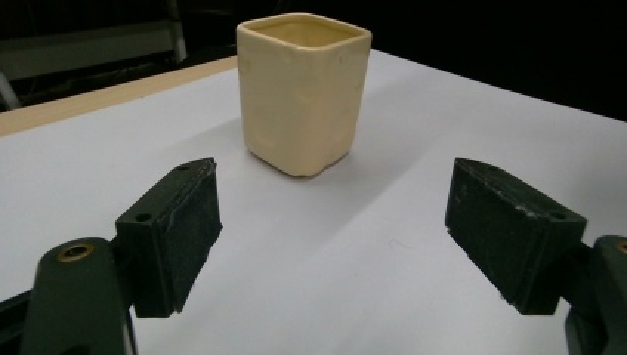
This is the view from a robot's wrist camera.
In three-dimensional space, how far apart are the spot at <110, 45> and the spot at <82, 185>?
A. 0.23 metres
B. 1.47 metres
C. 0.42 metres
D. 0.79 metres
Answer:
B
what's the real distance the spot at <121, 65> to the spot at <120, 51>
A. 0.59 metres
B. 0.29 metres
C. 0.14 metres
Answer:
B
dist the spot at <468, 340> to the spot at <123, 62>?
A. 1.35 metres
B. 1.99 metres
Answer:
B
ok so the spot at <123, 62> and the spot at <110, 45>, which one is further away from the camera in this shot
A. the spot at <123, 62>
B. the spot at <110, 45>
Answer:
A
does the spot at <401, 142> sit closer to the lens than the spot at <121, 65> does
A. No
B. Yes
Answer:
B
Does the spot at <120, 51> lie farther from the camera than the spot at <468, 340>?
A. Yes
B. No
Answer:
A
